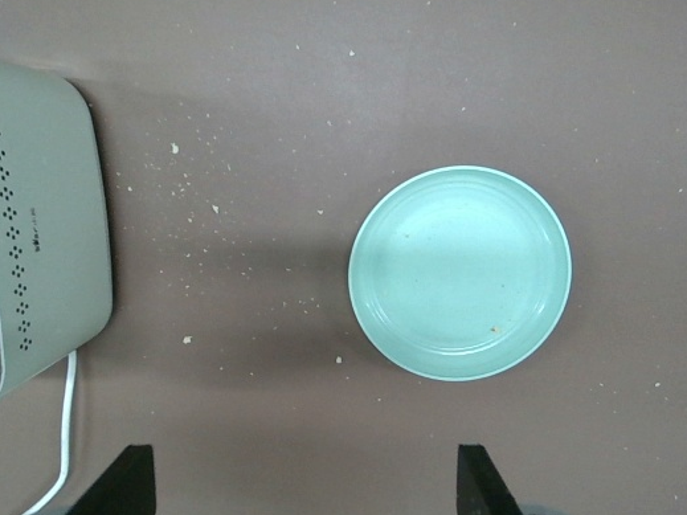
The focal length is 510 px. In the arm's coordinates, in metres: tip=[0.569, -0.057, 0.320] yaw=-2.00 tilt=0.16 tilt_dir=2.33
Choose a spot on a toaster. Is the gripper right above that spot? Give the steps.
Toaster: pixel (11, 241)
Spot straight below the gripper: (349, 246)
Gap right in the picture ≈ -0.219 m
Gap up in the picture ≈ 0.037 m
Picture right, in the arm's axes = (cos(yaw), sin(yaw)) = (cos(-2.00), sin(-2.00)) = (-0.416, -0.909)
Picture up, in the arm's axes = (-sin(yaw), cos(yaw)) = (0.909, -0.416)
Move = gap right × picture right + gap up × picture up = -0.219 × (-0.416, -0.909) + 0.037 × (0.909, -0.416) = (0.125, 0.184) m
Goal = tip + move = (0.569, -0.057) + (0.125, 0.184) = (0.694, 0.127) m
Distance to move = √(0.125² + 0.184²) = 0.222 m
Lined up (within 0.02 m)? 0.222 ≥ 0.02, so no
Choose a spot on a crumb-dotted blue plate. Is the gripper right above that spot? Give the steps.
Crumb-dotted blue plate: pixel (461, 265)
Spot straight below the gripper: (349, 246)
Gap right in the picture ≈ 0.105 m
Gap up in the picture ≈ -0.018 m
Picture right, in the arm's axes = (cos(yaw), sin(yaw)) = (cos(-2.00), sin(-2.00)) = (-0.416, -0.909)
Picture up, in the arm's axes = (-sin(yaw), cos(yaw)) = (0.909, -0.416)
Move = gap right × picture right + gap up × picture up = 0.105 × (-0.416, -0.909) + (-0.018) × (0.909, -0.416) = (-0.060, -0.088) m
Goal = tip + move = (0.569, -0.057) + (-0.060, -0.088) = (0.509, -0.145) m
Distance to move = √((-0.060)² + (-0.088)²) = 0.107 m
Lined up (within 0.02 m)? 0.107 ≥ 0.02, so no
